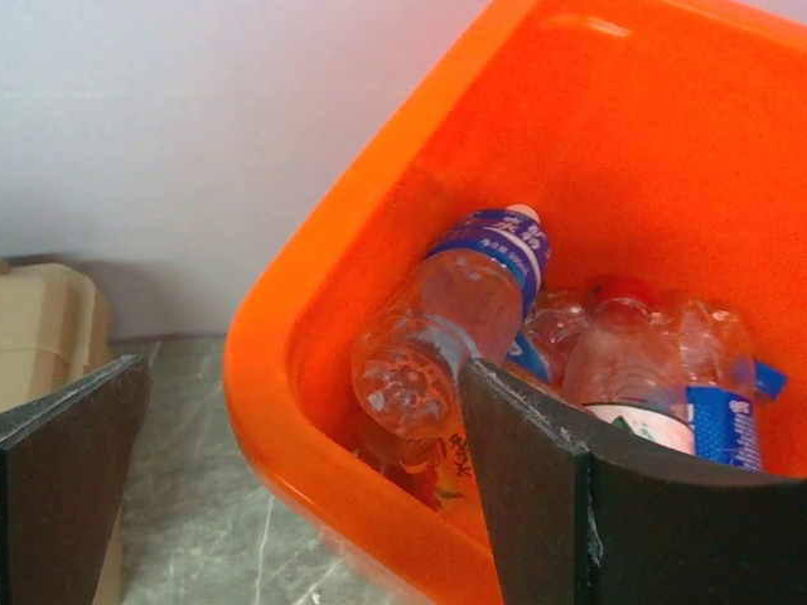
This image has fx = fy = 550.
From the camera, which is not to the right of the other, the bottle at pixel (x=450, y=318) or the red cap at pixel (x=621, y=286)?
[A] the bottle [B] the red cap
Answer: A
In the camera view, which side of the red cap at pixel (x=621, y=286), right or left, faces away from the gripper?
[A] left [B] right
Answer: B
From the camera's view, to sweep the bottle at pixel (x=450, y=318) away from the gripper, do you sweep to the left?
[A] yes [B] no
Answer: B
